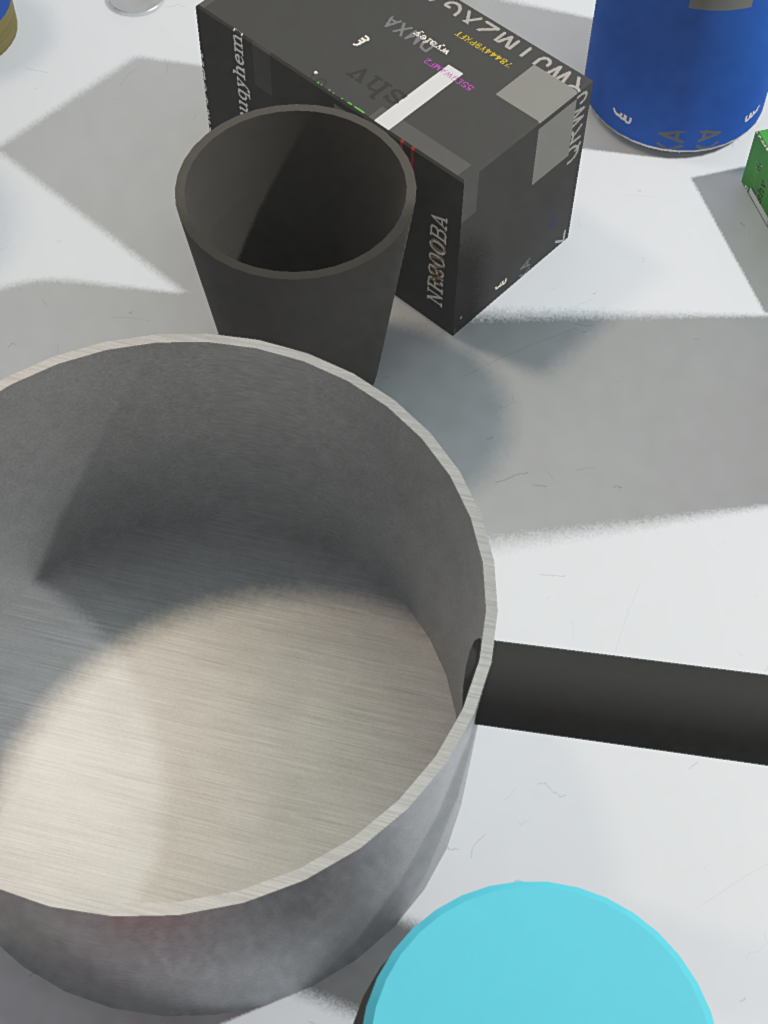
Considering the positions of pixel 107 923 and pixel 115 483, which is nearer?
pixel 107 923

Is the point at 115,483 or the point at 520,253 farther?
the point at 520,253

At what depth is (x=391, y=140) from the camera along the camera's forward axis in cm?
49.1

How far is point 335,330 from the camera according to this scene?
0.488 metres

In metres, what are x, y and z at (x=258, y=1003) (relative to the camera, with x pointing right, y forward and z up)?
(-0.035, 0.426, -0.137)

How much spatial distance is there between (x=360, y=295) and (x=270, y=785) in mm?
153

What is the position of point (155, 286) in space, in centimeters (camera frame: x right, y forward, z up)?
(-8.5, 57.2, 8.4)

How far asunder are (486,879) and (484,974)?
0.144 metres

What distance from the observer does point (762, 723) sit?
0.362 metres

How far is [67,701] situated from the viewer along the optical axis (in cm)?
47.5

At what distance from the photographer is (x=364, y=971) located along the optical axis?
435 millimetres

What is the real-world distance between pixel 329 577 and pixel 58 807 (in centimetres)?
11.3

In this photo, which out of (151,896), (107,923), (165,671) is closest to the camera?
(107,923)

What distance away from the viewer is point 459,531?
41.9 cm

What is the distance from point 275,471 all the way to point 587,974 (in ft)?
0.718

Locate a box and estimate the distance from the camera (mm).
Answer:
(441, 109), 512 mm

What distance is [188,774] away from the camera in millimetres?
462

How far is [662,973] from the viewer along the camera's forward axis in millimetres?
307
